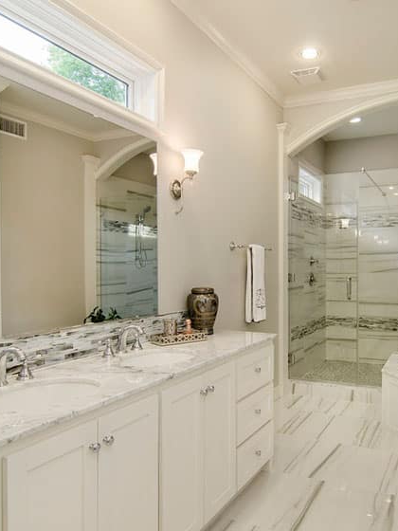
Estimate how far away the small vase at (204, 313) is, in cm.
254.7
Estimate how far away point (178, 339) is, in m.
2.264
